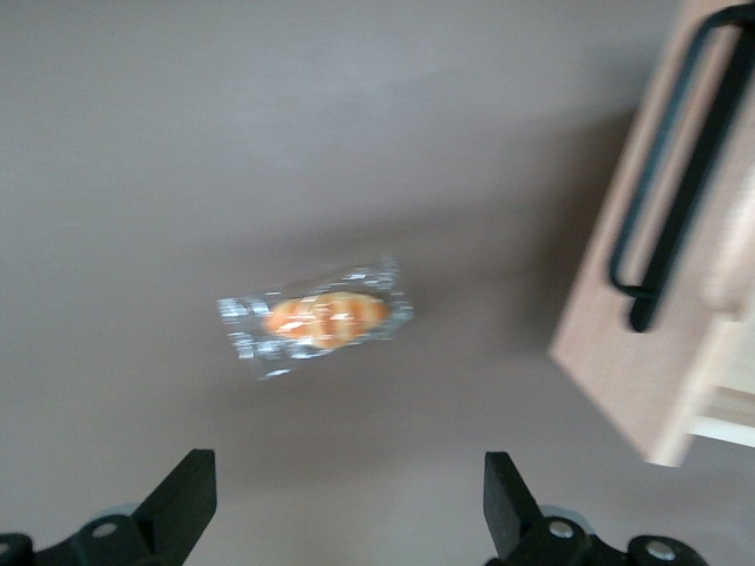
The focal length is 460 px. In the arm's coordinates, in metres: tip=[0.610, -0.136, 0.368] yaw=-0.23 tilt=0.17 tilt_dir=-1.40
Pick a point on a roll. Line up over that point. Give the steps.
Roll: pixel (316, 320)
Going straight down, the gripper lands at: (345, 233)
Error right in the image ≈ -0.036 m
Error up in the image ≈ -0.089 m
Image right, in the arm's axes = (cos(yaw), sin(yaw)) = (cos(-0.23), sin(-0.23)) = (0.974, -0.228)
Image up, in the arm's axes = (-sin(yaw), cos(yaw)) = (0.228, 0.974)
Move = error right × image right + error up × image up = -0.036 × (0.974, -0.228) + (-0.089) × (0.228, 0.974) = (-0.055, -0.078) m
New position = tip + move = (0.610, -0.136) + (-0.055, -0.078) = (0.555, -0.214) m
Length of the move = √((-0.055)² + (-0.078)²) = 0.095 m
Lined up before the move (within 0.02 m)? 0.095 ≥ 0.02, so no
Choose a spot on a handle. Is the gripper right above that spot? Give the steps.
Handle: pixel (689, 201)
Going straight down, the gripper lands at: (345, 233)
Error right in the image ≈ 0.206 m
Error up in the image ≈ 0.065 m
Image right, in the arm's axes = (cos(yaw), sin(yaw)) = (cos(-0.23), sin(-0.23)) = (0.974, -0.228)
Image up, in the arm's axes = (-sin(yaw), cos(yaw)) = (0.228, 0.974)
Move = error right × image right + error up × image up = 0.206 × (0.974, -0.228) + 0.065 × (0.228, 0.974) = (0.215, 0.016) m
New position = tip + move = (0.610, -0.136) + (0.215, 0.016) = (0.825, -0.120) m
Length of the move = √(0.215² + 0.016²) = 0.216 m
Lined up (within 0.02 m)? 0.216 ≥ 0.02, so no
